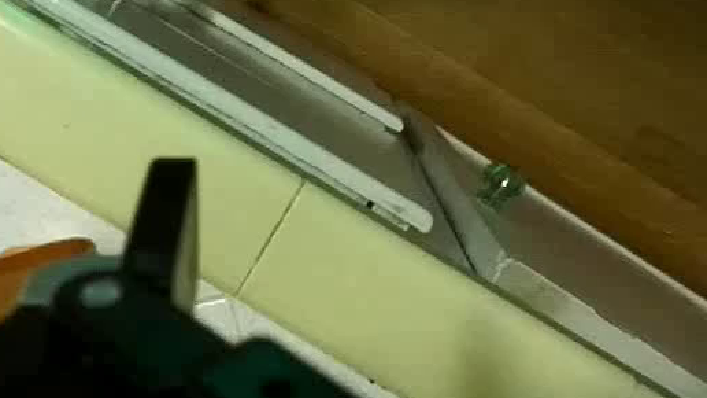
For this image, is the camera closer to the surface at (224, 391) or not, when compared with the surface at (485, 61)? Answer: yes
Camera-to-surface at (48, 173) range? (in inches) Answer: 15.3
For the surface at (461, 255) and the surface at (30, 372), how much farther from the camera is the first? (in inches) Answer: 13.1
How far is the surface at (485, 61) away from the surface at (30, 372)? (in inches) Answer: 47.4
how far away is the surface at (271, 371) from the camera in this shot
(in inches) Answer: 3.8
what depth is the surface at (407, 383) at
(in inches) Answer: 16.3
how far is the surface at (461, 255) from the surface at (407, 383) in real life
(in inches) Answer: 2.5
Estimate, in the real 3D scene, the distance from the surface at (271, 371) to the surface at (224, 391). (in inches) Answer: 0.2
